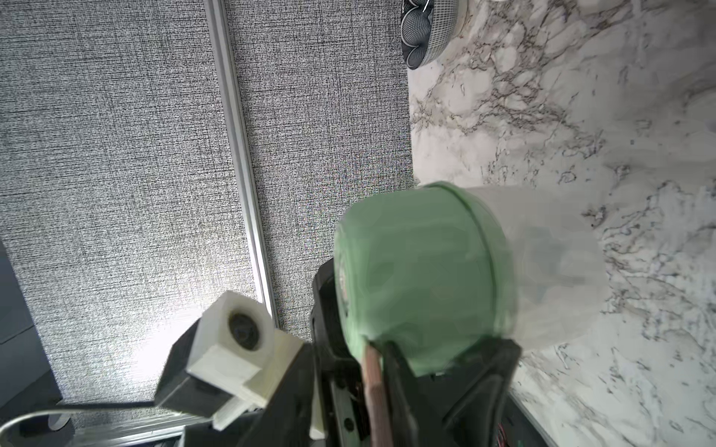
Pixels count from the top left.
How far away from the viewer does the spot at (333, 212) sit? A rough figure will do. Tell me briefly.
Maybe 64 cm.
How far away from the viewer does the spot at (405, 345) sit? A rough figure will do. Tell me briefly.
Maybe 9 cm.
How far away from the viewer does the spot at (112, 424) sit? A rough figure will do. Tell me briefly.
Maybe 68 cm.
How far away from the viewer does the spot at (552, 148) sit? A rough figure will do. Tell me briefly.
Maybe 23 cm.
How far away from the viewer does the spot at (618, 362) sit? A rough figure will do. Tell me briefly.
Maybe 19 cm.
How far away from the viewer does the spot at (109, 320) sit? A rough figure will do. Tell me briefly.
Maybe 63 cm.
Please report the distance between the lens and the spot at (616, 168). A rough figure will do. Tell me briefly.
It's 18 cm away.
